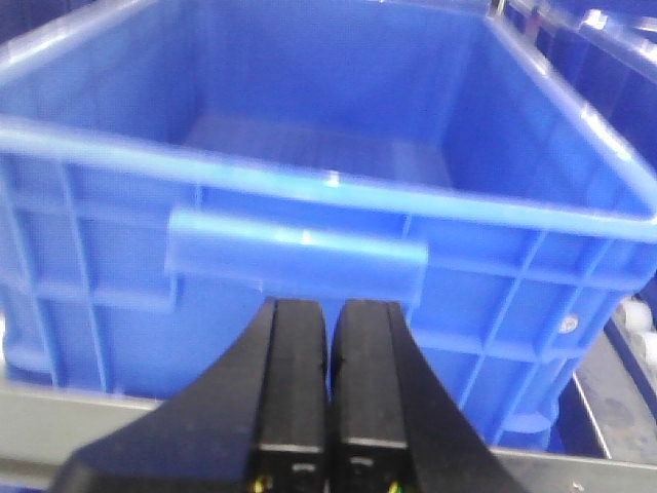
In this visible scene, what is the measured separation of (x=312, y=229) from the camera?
212 millimetres

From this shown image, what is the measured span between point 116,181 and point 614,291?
22.6 cm

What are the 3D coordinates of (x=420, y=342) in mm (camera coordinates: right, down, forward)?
(51, 59, 250)

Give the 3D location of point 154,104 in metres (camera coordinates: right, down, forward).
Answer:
(-0.141, -0.104, 0.444)

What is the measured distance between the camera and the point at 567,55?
1.908 ft

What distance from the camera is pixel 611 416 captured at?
1.020 feet

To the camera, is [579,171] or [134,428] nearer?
[134,428]

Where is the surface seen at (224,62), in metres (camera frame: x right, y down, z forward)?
(-0.103, -0.181, 0.571)

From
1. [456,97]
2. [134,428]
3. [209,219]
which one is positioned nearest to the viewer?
[134,428]

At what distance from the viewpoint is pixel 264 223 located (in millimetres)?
211

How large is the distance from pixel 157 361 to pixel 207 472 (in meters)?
0.24

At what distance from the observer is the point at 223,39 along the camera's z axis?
0.56 metres

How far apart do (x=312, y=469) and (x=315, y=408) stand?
0.033 feet

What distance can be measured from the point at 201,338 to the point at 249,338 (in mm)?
179

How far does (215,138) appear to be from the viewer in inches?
22.22

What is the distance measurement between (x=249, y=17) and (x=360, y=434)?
1.796ft

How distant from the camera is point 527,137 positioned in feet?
1.15

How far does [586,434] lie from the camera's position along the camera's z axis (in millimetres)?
303

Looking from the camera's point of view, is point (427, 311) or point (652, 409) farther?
point (652, 409)

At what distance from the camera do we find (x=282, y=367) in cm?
9.0

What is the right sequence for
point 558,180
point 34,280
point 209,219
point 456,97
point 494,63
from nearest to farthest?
point 209,219
point 34,280
point 558,180
point 494,63
point 456,97

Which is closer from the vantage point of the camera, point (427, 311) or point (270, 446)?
point (270, 446)
